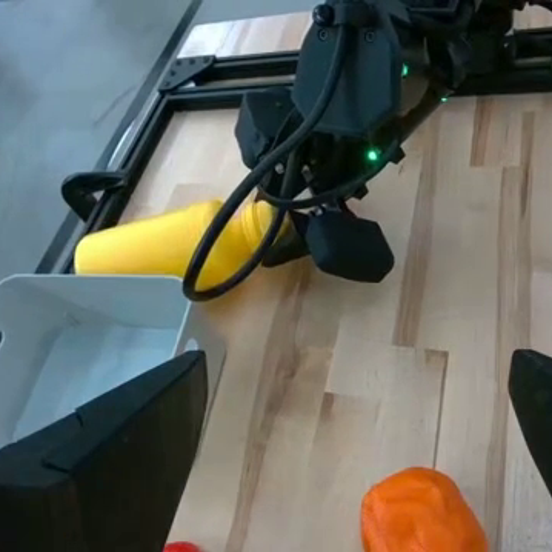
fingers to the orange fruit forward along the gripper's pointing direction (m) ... 0.109
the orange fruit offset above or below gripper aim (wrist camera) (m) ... 0.149 down
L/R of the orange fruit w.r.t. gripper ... right
